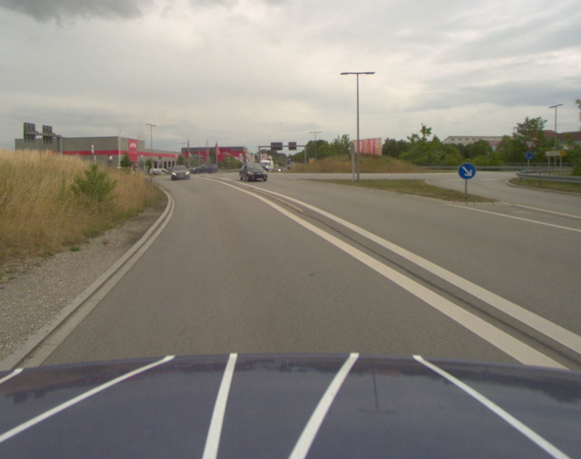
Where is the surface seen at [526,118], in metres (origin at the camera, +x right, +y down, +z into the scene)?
(40.00, -19.70, 67.44)

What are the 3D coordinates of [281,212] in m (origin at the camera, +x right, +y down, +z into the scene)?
(-0.44, -0.61, 12.45)

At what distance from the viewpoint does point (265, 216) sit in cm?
1173

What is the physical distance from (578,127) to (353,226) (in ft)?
77.2

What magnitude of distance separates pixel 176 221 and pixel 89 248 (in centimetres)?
422

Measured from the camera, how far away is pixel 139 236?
8438 mm

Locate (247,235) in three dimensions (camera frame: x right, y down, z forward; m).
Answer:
(-1.12, 0.13, 8.72)

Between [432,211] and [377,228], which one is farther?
[432,211]

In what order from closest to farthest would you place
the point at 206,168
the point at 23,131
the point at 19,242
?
1. the point at 19,242
2. the point at 23,131
3. the point at 206,168

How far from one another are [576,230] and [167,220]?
10.6 metres

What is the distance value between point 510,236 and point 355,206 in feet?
18.4

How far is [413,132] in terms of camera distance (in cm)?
7467

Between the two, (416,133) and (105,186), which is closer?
(105,186)

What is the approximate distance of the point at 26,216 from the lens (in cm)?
669

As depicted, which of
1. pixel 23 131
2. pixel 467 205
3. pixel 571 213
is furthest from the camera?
pixel 23 131

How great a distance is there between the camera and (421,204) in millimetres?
13781

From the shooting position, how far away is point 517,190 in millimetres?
21227

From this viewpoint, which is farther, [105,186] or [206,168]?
[206,168]

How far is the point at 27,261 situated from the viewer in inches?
219

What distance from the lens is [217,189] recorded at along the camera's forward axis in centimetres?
2429

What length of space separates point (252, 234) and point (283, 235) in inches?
32.2

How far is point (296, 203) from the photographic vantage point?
1504cm

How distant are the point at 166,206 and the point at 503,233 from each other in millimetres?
11443
